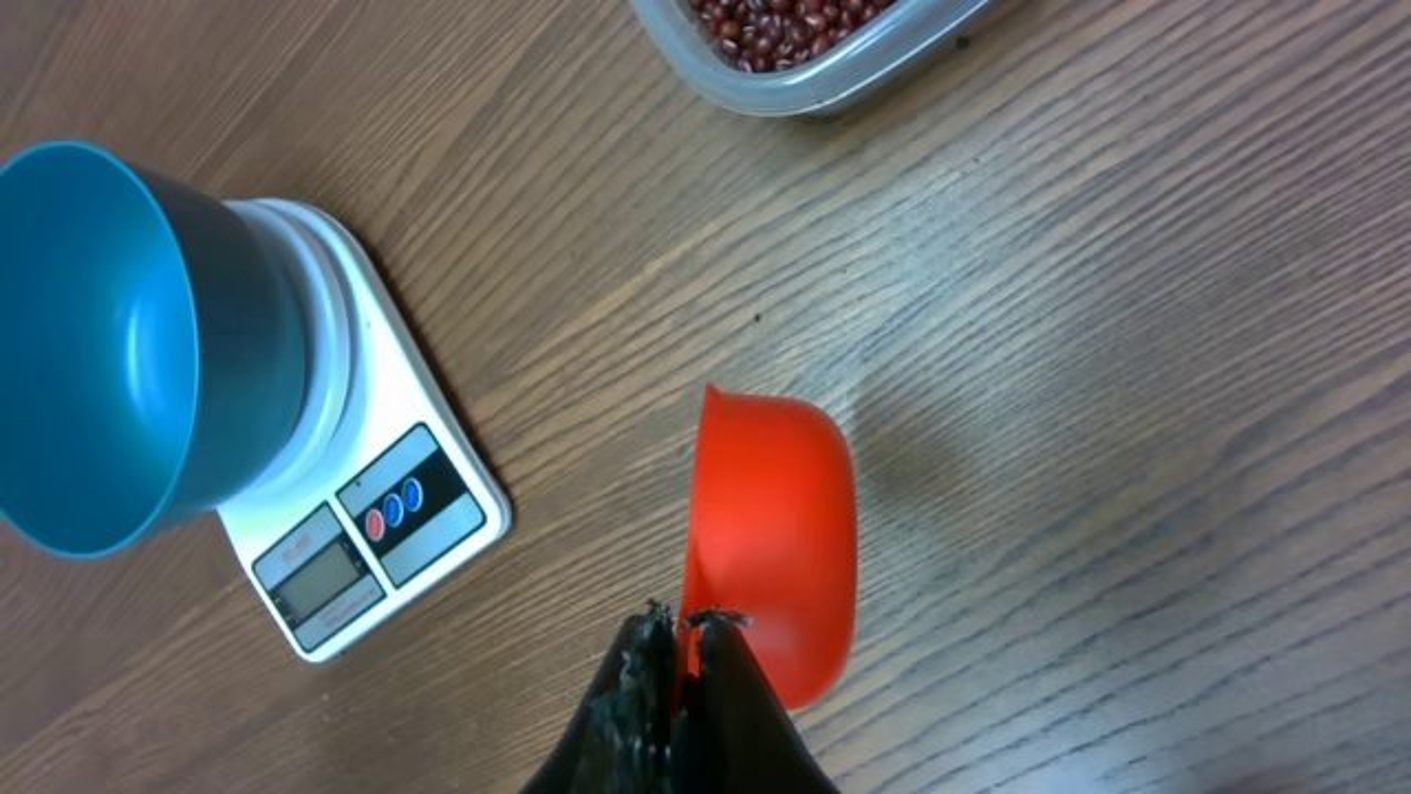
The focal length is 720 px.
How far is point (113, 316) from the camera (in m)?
0.354
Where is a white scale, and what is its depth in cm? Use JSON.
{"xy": [375, 506], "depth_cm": 33.8}
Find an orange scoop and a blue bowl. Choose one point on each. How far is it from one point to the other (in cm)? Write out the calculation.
Orange scoop: pixel (772, 548), depth ≈ 13.3 cm
Blue bowl: pixel (155, 356), depth ≈ 36.1 cm
Difference across the image ≈ 29.5 cm
Depth difference = 36.1 - 13.3 = 22.8 cm
Distance = sqrt(difference across the image^2 + depth difference^2) = sqrt(29.5^2 + 22.8^2) = 37.3 cm
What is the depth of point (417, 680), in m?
0.358
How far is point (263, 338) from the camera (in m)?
0.289
